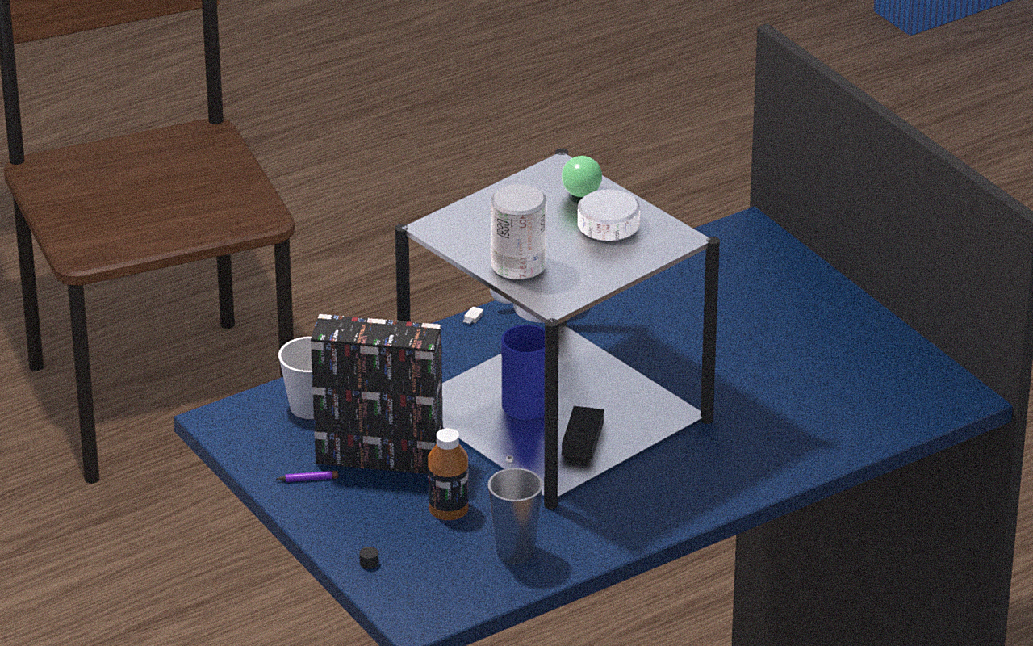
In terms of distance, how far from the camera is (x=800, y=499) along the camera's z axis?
194.72 inches

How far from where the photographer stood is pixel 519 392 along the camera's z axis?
16.536 feet

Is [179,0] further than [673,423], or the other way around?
[179,0]

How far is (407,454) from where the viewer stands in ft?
16.269

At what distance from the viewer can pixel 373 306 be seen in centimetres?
699.0

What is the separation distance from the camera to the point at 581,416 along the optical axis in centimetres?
503.2

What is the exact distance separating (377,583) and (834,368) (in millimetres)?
810

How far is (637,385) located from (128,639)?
4.590 ft

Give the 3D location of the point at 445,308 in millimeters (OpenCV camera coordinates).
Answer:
(-137, -27, 6982)

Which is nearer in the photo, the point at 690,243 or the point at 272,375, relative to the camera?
the point at 690,243

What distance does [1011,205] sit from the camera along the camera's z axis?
16.281 ft

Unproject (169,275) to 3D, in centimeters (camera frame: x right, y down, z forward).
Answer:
(-68.2, -9.3, 707.9)

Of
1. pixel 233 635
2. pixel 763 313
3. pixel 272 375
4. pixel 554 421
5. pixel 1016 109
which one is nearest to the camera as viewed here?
pixel 554 421

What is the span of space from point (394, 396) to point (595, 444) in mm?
302

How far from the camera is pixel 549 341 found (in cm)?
475.1

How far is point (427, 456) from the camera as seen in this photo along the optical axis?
495.6 cm

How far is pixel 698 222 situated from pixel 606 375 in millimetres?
2115
